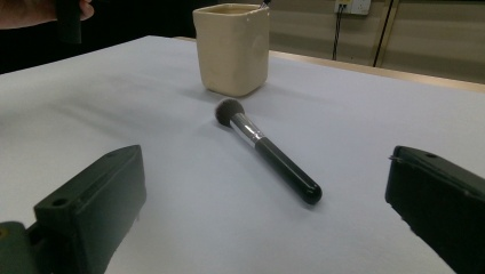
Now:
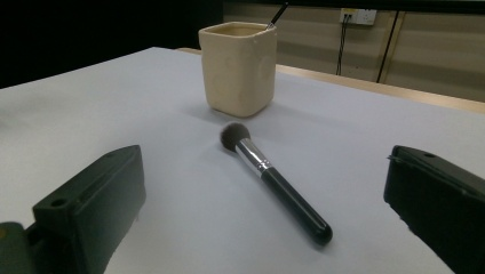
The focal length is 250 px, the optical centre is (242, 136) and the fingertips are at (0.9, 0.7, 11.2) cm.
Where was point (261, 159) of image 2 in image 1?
[254, 130]
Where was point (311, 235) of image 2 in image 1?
[302, 196]
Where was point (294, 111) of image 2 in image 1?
[288, 91]
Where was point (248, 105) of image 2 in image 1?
[243, 85]
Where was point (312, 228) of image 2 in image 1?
[303, 189]
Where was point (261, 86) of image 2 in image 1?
[255, 65]
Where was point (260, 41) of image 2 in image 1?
[253, 20]
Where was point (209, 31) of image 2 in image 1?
[203, 11]
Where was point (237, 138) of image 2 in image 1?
[231, 113]
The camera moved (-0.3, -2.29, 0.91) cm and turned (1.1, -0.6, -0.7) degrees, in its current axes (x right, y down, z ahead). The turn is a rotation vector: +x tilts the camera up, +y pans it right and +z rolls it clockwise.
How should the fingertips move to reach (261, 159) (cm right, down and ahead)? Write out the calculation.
Match in image 1: (254, 130)
Lens distortion: small
Corrected for the turn = (254, 130) rotated by (-1.1, 0.6, 0.7) degrees = (257, 135)
Shift in y = 135 - 159 = -24 px
Pixels from centre = 135 - 136 = -1 px
Depth = (focal length * move down - pixels from centre * move ahead) / shift = (250 * (-2.29) - (-1) * 0.91) / (-24) = (-572.5 - (-0.91)) / (-24) = -571.59 / (-24) = 23.8 cm
Right of the camera = (x - centre x) * depth / focal length = (261 - 242) * 23.8 / 250 = 1.8 cm
Down from the camera = (y - centre y) * depth / focal length = (159 - 136) * 23.8 / 250 = 2.2 cm
Offset = (right, down, depth) - fingertips = (1.8, 2.2, 23.8) - (0.9, 0.7, 11.2) = (0.9, 1.5, 12.6) cm
Between the fingers? no
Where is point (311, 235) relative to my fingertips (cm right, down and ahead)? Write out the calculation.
Match in image 1: (302, 196)
Lens distortion: small
Corrected for the turn = (302, 196) rotated by (-1.1, 0.6, 0.7) degrees = (304, 202)
Shift in y = 202 - 235 = -33 px
Pixels from centre = 202 - 136 = 66 px
Depth = (focal length * move down - pixels from centre * move ahead) / shift = (250 * (-2.29) - 66 * 0.91) / (-33) = (-572.5 - 60.06) / (-33) = -632.56 / (-33) = 19.2 cm
Right of the camera = (x - centre x) * depth / focal length = (311 - 242) * 19.2 / 250 = 5.3 cm
Down from the camera = (y - centre y) * depth / focal length = (235 - 136) * 19.2 / 250 = 7.6 cm
Offset = (right, down, depth) - fingertips = (5.3, 7.6, 19.2) - (0.9, 0.7, 11.2) = (4.4, 6.9, 8.0) cm
Between the fingers? no
